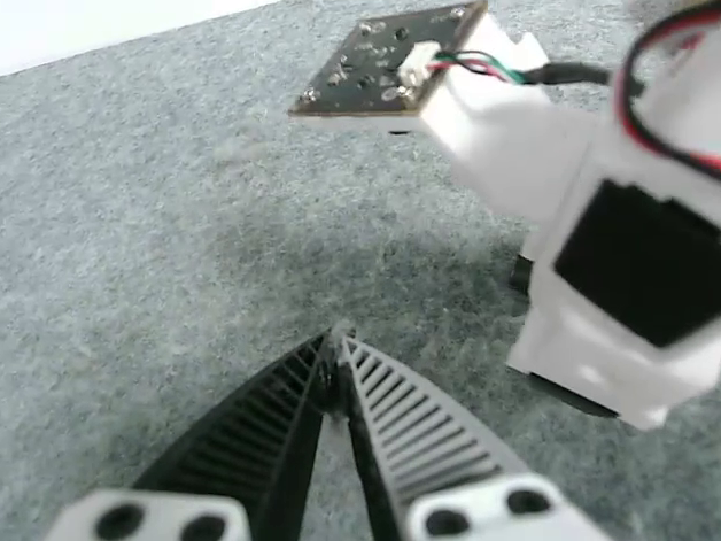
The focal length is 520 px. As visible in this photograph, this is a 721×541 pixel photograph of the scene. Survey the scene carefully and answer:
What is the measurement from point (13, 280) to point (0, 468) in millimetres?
110

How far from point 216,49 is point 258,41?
33mm

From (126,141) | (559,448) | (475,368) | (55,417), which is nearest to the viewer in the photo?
(559,448)

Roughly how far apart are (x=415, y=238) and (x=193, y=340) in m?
0.114

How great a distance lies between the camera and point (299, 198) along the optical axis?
0.915ft

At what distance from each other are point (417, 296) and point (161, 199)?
16.9cm

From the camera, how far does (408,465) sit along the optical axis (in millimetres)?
85

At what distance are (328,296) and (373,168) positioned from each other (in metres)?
0.083

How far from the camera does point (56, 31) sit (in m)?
0.415

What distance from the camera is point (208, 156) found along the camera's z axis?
0.316 m

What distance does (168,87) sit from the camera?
37.1cm

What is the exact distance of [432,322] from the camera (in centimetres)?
21.8

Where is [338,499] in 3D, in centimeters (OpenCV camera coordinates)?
(-0.8, 8.2, 18.5)

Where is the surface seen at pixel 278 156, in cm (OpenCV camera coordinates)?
(-4.8, -6.6, 30.2)

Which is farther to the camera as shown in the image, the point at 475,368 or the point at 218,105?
the point at 218,105

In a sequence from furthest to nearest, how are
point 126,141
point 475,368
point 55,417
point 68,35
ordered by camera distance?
1. point 68,35
2. point 126,141
3. point 55,417
4. point 475,368

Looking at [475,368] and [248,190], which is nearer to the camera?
[475,368]

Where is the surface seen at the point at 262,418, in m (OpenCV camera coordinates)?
(-0.019, 0.029, 0.101)

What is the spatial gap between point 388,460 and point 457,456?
1.1 centimetres

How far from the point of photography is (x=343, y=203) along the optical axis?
0.883 ft

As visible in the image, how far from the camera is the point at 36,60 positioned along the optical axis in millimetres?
431

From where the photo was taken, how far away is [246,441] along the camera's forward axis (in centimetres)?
9.4
